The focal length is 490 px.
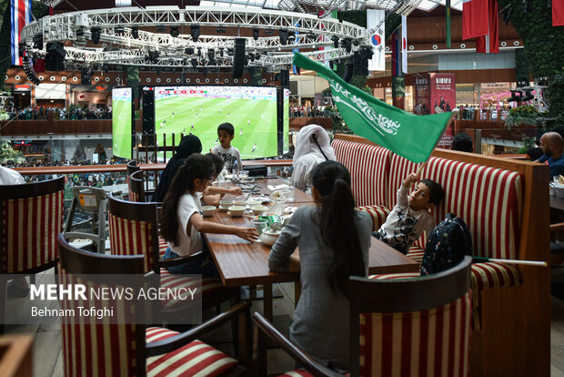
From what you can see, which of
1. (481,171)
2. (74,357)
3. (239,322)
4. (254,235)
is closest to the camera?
(74,357)

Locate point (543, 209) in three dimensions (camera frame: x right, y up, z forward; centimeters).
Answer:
(145, -12, 271)

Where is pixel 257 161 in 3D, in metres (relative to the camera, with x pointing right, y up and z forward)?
(-0.37, 0.41, 7.46)

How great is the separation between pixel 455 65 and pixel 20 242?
2458cm

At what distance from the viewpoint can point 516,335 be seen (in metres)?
2.73

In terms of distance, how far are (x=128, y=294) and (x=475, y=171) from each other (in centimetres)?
241

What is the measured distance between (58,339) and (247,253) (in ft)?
5.30

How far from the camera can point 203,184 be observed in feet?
9.22

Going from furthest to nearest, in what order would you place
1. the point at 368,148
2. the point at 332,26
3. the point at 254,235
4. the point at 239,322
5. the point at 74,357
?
the point at 332,26, the point at 368,148, the point at 254,235, the point at 239,322, the point at 74,357

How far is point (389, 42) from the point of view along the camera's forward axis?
22266 mm

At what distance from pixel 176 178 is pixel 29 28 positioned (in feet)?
42.6

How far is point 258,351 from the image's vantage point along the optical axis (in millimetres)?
1897

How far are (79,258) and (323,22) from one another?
12820 millimetres

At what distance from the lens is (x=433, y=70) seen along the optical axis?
79.3ft

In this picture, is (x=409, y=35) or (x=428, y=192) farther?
(x=409, y=35)

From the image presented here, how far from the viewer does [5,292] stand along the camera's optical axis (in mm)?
3369

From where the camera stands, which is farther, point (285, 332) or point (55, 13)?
point (55, 13)

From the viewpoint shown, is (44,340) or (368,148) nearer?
(44,340)

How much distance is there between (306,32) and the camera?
1316 cm

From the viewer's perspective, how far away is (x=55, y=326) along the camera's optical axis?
11.1 feet

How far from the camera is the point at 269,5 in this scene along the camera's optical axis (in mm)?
19906

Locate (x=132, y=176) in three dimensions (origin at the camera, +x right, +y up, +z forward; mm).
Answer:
(-1173, 96, 3832)

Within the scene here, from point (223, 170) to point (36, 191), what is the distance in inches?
77.2
